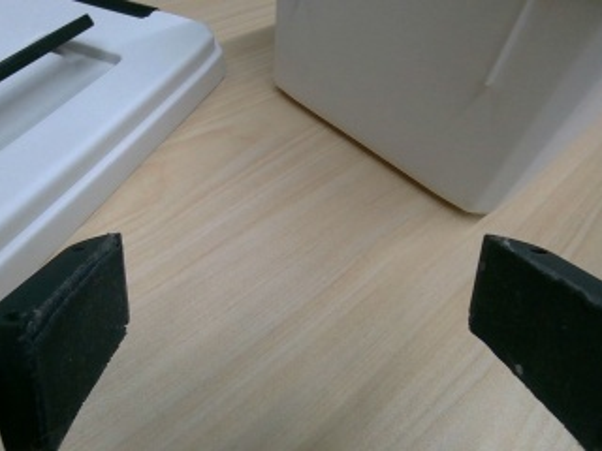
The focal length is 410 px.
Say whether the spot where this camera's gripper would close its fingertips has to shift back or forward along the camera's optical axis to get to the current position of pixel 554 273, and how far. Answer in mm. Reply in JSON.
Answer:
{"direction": "back", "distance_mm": 34}

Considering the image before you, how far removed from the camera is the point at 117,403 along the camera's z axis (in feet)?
0.461

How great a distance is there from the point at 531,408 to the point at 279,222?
12.6 centimetres

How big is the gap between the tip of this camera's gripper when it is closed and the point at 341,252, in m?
0.082

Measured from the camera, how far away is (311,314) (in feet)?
0.564

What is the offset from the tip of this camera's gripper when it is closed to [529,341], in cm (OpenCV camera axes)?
(4.5, 1.5, -3.0)

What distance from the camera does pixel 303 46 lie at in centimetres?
22.4

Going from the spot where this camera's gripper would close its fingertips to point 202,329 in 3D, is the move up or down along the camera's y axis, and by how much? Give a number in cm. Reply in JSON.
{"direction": "down", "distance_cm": 3.5}

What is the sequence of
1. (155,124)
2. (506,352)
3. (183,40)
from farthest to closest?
(183,40) > (155,124) > (506,352)

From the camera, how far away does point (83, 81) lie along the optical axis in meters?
0.218

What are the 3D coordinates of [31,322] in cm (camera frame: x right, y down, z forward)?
(-4.1, 1.5, 5.8)

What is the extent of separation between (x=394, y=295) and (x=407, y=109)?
8.8 centimetres

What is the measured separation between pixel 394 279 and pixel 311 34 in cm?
13.3

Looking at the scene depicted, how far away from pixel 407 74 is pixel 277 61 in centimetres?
9.2

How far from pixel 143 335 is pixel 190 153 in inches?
4.23

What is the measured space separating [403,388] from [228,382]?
0.066 metres

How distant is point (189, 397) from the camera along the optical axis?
5.71 inches

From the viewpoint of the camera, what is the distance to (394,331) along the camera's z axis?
0.172 metres

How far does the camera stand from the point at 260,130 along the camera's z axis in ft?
0.797

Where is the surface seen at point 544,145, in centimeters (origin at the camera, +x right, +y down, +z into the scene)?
(9.8, -3.2, 17.4)

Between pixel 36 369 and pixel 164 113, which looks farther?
pixel 164 113

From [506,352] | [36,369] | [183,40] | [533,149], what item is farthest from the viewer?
[183,40]

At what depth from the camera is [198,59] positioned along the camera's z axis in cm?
24.2

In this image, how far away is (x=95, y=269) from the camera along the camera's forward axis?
7.7 centimetres

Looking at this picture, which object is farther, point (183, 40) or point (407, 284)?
point (183, 40)

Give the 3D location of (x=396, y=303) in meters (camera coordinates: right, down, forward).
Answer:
(0.040, 0.034, 0.181)

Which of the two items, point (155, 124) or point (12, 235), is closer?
point (12, 235)
